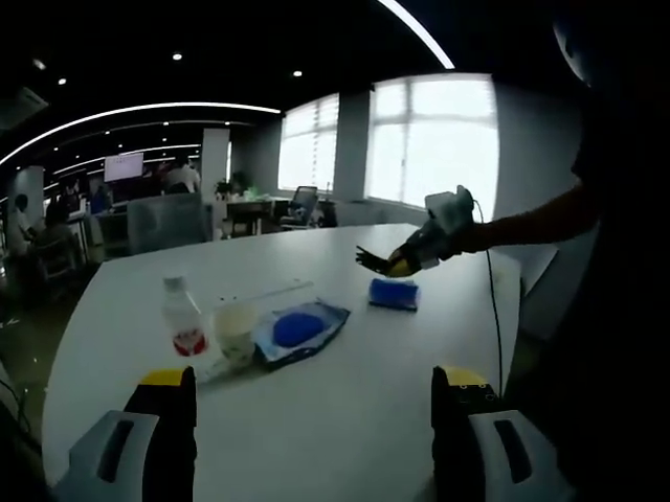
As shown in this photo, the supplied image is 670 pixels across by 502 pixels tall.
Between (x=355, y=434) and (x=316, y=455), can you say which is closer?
(x=316, y=455)

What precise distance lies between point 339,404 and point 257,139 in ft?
21.479

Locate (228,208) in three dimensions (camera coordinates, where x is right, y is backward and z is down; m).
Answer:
(-1.506, -3.157, -0.877)

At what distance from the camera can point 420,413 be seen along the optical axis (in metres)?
0.248

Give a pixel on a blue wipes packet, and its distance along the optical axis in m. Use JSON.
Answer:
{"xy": [300, 328], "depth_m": 0.418}

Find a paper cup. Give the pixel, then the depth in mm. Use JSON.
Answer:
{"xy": [236, 334], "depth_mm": 296}

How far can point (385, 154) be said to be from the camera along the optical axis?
2690mm

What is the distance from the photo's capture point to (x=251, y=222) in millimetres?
3247

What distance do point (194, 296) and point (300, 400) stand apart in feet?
1.351

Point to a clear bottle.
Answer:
(182, 317)

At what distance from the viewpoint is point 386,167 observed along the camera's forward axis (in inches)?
107.86

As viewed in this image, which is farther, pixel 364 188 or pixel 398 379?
pixel 364 188

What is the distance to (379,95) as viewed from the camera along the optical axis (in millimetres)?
2432

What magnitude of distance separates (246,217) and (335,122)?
221.5 centimetres

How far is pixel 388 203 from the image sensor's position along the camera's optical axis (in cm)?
276.5

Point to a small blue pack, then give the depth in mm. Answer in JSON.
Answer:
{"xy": [395, 294], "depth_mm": 539}

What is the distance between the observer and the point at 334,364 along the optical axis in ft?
1.150

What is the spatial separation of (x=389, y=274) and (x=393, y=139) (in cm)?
283.6

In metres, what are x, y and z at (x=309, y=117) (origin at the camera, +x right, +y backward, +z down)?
(-0.323, -3.765, -2.975)

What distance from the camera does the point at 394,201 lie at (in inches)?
108.45

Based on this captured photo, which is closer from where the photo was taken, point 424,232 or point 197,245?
point 424,232

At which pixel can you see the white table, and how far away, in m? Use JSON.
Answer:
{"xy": [345, 418], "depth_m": 0.251}
